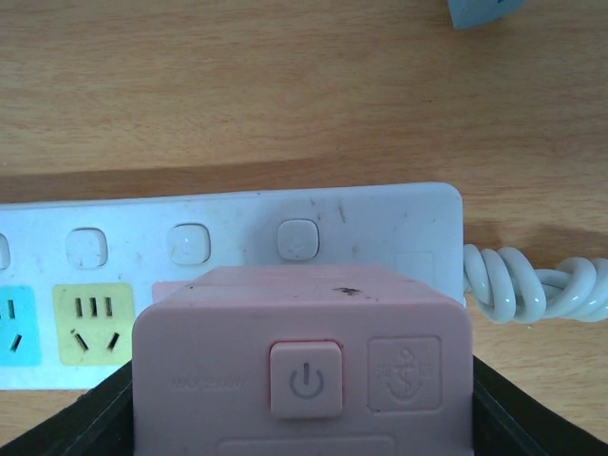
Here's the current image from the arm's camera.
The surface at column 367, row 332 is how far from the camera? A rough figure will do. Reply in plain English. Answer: It's 7 centimetres away.
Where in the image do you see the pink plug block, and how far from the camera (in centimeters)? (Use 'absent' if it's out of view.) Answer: column 302, row 332, 7 centimetres
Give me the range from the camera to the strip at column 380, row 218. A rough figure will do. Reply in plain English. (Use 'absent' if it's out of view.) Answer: It's about 14 centimetres away.
